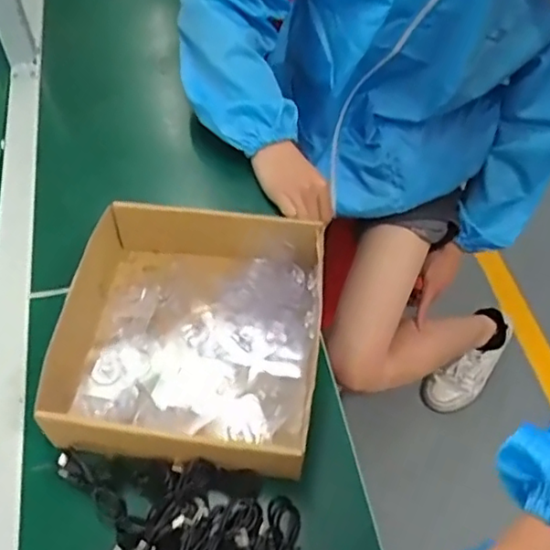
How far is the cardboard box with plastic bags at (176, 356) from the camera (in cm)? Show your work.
Edge pixels: (53, 329), (318, 362)
Physical span ≈ 26.0 cm
Span in pixels = √((318 - 53)² + (362 - 329)²) = 267 px
Focal length ≈ 610 px
Distance from the camera = focal length × physical span / span in pixels = 610 × 26.0 / 267 = 59.4 cm
